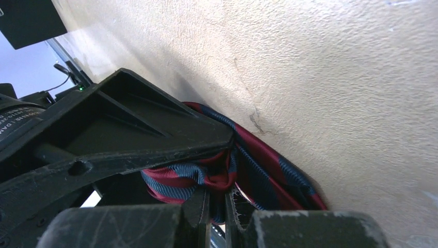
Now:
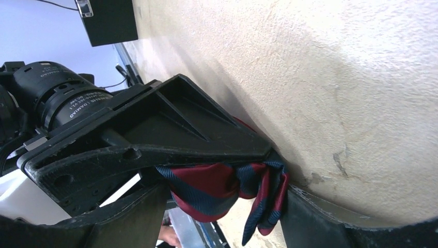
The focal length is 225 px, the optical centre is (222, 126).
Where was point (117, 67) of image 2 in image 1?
[56, 66]
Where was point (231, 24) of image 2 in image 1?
[141, 9]
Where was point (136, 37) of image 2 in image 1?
[65, 31]
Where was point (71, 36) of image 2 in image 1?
out of view
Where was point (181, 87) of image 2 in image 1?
moved
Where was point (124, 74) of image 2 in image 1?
[65, 71]
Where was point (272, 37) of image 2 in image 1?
[177, 18]
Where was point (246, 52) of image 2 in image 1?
[162, 35]
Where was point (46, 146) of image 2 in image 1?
moved
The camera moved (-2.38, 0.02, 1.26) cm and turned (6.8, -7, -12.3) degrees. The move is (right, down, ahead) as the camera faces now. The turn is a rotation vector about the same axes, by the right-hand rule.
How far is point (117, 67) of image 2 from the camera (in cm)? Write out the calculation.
Same point in image 1: (56, 66)
Lens distortion: small
With the camera's turn undone = (56, 66) rotated by (-6.8, 7, 12.3) degrees = (111, 69)
Disparity in x = 111 - 117 = -6 px, too small to triangulate
Estimated depth ≈ 55.1 cm
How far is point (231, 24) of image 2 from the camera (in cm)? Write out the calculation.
Same point in image 1: (141, 9)
Lens distortion: small
With the camera's turn undone = (141, 9) rotated by (-6.8, 7, 12.3) degrees = (196, 33)
Disparity in x = 196 - 231 = -35 px
Pixels from centre = 196 - 222 = -26 px
Depth = (focal length * move right - pixels from centre * move ahead) / disparity = (225 * (-2.38) - (-26) * 1.26) / (-35) = (-535.5 - (-32.76)) / (-35) = -502.74 / (-35) = 14.4 cm
